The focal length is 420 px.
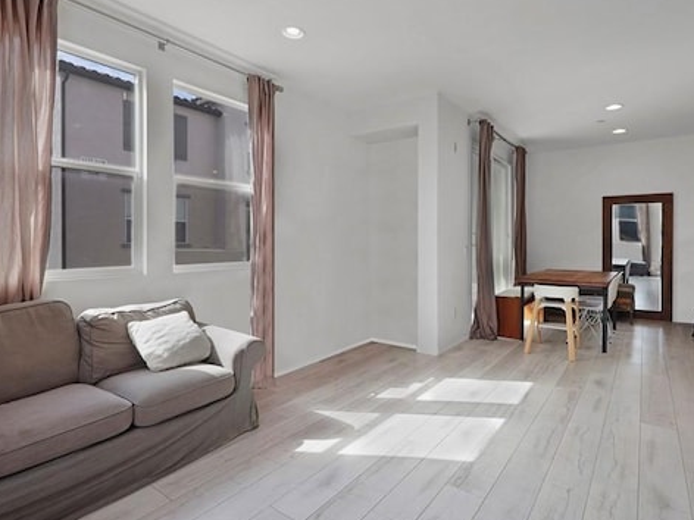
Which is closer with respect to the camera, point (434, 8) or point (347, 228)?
point (434, 8)

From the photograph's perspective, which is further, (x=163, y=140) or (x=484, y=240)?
(x=484, y=240)

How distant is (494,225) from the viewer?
6.01m

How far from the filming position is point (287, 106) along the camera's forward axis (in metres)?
3.90

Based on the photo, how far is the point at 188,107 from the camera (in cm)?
328

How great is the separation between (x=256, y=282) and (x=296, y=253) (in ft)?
2.12

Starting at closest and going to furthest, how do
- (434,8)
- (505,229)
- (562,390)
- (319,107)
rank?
(434,8) < (562,390) < (319,107) < (505,229)

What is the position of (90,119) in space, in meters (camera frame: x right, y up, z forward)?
(-1.63, 0.90, 2.73)

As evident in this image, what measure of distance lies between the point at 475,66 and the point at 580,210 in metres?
4.09

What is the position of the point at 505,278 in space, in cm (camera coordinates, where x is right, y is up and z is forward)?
(246, -28, 636)

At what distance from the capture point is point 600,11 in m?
2.58

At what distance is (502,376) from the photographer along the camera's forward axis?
357 cm

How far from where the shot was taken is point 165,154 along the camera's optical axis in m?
3.02

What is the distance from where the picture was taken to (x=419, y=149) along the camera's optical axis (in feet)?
14.0

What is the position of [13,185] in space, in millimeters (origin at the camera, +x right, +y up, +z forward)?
(-1723, 387, 2245)

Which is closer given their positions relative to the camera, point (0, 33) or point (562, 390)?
point (0, 33)

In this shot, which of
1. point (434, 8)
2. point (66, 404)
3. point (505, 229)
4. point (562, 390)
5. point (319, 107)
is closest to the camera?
point (66, 404)

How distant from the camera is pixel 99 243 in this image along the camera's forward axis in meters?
2.78

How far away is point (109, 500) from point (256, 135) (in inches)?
103

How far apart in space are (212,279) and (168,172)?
87 centimetres

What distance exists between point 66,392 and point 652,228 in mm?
7132

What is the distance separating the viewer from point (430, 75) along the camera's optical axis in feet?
12.1

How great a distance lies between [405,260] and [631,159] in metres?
4.08
